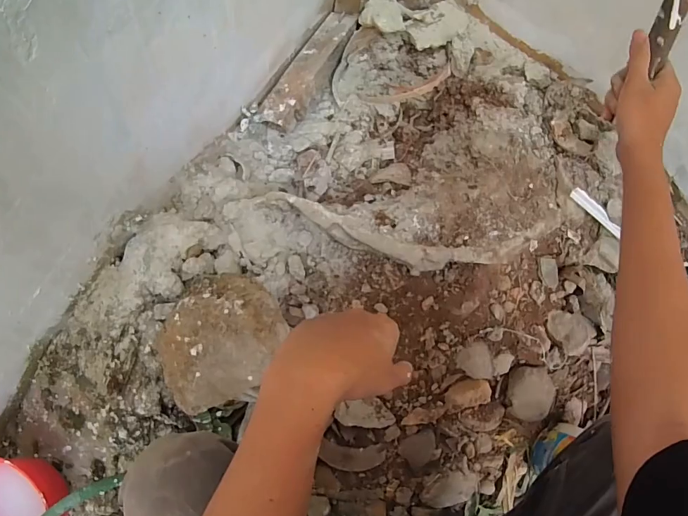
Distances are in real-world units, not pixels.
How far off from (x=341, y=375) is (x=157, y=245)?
0.43 metres

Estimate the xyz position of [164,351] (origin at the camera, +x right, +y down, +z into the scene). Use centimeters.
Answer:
(-23.3, 11.5, 51.6)

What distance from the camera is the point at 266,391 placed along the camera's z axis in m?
0.26

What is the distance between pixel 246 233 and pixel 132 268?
177 millimetres

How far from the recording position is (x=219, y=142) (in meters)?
0.69

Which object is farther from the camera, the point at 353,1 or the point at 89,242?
the point at 353,1

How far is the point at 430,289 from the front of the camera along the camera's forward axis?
64.1 cm

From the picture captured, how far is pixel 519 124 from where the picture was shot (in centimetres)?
64.9

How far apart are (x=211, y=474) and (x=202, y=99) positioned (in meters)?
0.49

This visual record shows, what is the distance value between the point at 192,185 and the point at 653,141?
62.1 cm

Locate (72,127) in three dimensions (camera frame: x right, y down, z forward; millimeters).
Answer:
(-270, -138, 357)

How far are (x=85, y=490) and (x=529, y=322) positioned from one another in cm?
67.5

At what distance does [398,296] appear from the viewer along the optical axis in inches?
25.32

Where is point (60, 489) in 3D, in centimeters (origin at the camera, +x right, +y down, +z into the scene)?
(-38.4, 28.8, 41.9)

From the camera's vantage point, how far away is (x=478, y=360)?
0.64 metres

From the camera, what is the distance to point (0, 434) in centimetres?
45.6

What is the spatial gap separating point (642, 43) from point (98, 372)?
0.78m

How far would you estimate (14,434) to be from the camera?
475 millimetres

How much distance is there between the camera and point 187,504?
254mm
